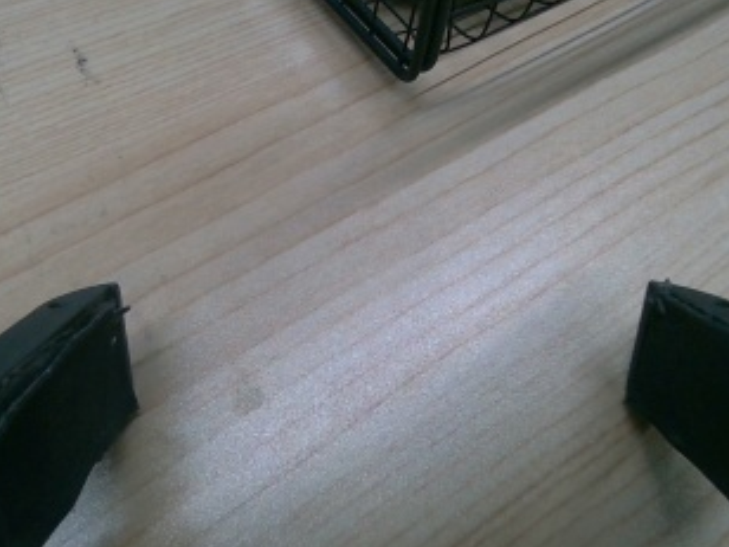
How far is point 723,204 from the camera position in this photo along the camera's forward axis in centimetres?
12.1

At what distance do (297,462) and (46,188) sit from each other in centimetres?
8.4

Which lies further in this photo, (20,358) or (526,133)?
(526,133)

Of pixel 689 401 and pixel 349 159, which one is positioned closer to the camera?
pixel 689 401

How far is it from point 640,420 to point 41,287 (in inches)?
4.72

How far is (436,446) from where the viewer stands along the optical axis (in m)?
0.09

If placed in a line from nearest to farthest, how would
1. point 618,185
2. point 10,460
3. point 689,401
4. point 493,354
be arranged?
point 10,460, point 689,401, point 493,354, point 618,185

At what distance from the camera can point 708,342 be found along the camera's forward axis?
7.4cm

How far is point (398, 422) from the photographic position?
95 mm

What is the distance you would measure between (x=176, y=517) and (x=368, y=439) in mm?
36

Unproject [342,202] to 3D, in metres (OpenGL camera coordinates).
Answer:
(-0.005, 0.016, -0.115)

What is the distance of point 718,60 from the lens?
0.14m

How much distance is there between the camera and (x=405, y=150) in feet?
0.40

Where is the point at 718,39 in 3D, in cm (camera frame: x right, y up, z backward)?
(9.5, 6.3, -14.6)

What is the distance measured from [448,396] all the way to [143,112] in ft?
0.32

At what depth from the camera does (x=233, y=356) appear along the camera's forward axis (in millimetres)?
98

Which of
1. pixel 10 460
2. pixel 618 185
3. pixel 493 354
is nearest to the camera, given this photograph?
pixel 10 460

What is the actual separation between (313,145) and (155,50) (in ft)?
0.18

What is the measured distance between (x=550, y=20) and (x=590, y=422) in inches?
4.34

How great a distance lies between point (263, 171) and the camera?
0.388 ft

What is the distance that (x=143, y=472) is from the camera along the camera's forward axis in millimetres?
88

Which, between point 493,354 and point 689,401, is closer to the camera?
point 689,401

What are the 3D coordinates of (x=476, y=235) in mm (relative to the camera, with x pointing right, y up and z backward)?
(24, 8, -114)
